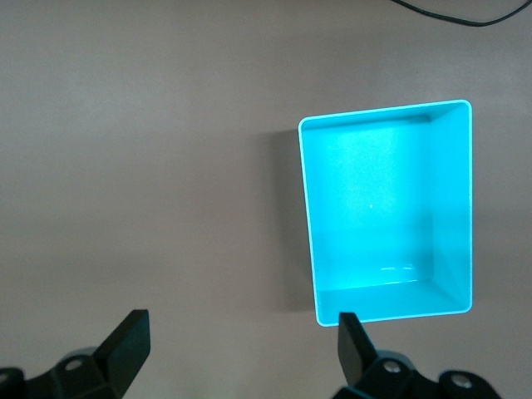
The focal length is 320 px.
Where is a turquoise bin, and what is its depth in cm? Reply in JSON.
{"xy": [388, 174], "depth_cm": 55.3}
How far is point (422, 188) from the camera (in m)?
0.555
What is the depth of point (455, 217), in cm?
50.1
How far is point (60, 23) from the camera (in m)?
0.522
